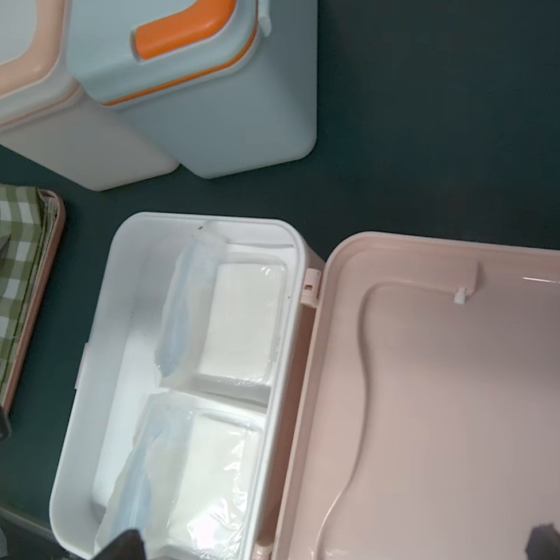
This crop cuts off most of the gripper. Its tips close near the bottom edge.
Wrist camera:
**left or right for the lid at pixel [459, 423]
Tell me briefly.**
It's right for the lid at pixel [459, 423].

**Along the tool's pointing axis, how far past the tip is the lid at pixel [459, 423]? A rough figure will do. Tell me briefly.**
Roughly 114 millimetres.

